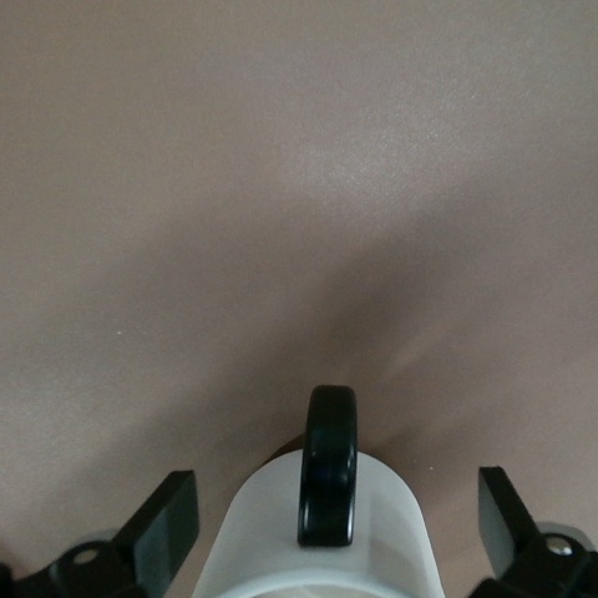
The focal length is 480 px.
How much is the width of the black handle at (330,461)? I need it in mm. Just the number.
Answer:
17
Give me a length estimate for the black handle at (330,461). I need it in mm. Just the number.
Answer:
51
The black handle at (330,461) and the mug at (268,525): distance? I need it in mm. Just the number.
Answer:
36
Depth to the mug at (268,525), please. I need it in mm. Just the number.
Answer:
158
